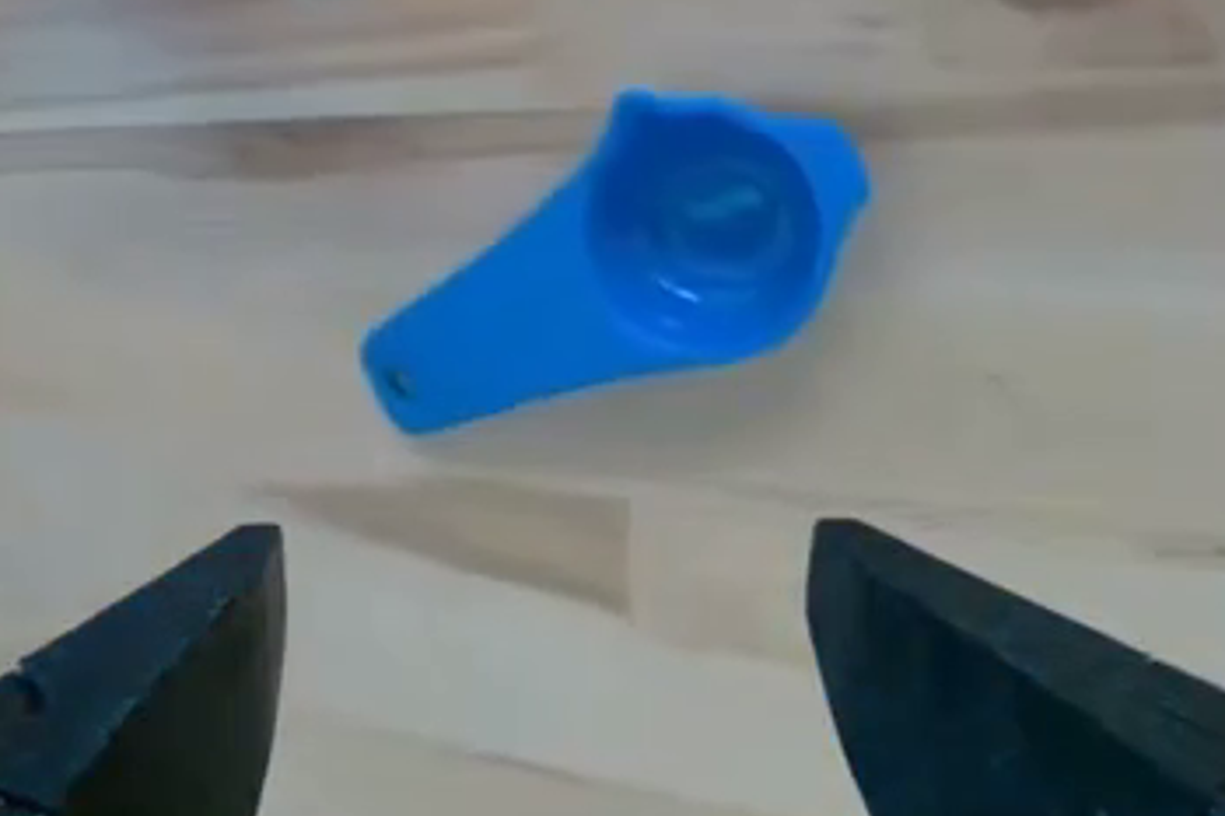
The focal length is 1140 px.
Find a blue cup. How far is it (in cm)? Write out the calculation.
Location: (638, 267)
Endpoints: (434, 285), (867, 184)
Apparent size = sqrt((867 - 434)^2 + (285 - 184)^2) = 445 px
Real size: about 10.0 cm
Depth = focal length * real size / apparent size = 1140 * 10.0 / 445 = 25.6 cm
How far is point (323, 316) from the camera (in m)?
0.305
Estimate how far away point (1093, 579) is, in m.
0.237
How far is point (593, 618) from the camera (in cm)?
29.3
